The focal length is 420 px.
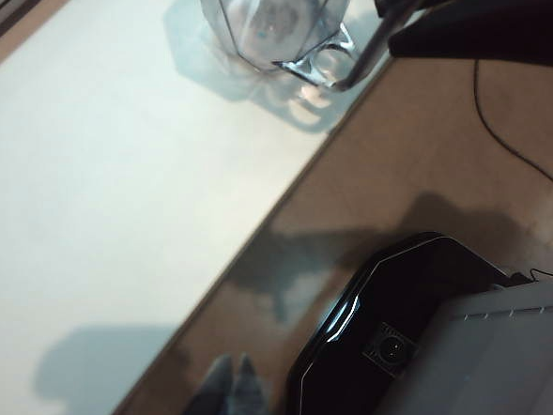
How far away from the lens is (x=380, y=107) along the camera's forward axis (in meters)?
1.00

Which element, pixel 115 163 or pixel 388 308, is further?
pixel 388 308

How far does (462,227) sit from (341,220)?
0.890 ft

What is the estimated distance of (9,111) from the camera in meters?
0.21

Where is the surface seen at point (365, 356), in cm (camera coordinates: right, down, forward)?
(16.1, 26.9, 77.7)

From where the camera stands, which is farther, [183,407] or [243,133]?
[183,407]

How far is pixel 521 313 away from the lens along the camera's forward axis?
51.0 cm

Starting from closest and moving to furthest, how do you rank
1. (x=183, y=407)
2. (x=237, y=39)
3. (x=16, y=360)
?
(x=16, y=360) < (x=237, y=39) < (x=183, y=407)

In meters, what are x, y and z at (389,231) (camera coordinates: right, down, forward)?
(0.250, 0.053, 0.946)

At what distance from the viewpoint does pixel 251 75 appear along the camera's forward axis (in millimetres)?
227

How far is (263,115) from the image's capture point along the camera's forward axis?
22.3 centimetres

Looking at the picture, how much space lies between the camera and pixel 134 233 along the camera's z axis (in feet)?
0.68

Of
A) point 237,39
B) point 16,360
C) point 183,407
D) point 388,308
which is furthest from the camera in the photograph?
point 183,407

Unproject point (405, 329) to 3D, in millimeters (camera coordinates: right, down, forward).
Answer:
(234, 222, 782)

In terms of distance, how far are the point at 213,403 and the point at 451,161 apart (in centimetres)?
100.1

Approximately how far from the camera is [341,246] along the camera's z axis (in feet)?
3.07

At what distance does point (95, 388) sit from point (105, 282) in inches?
1.83

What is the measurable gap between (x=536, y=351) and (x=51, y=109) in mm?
477

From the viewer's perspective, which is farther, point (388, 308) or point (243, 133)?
point (388, 308)

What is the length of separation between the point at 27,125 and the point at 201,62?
0.303 feet

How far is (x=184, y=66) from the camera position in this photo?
22.5 cm

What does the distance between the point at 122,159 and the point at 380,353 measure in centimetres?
68.0

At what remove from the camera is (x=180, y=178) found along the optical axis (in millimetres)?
213
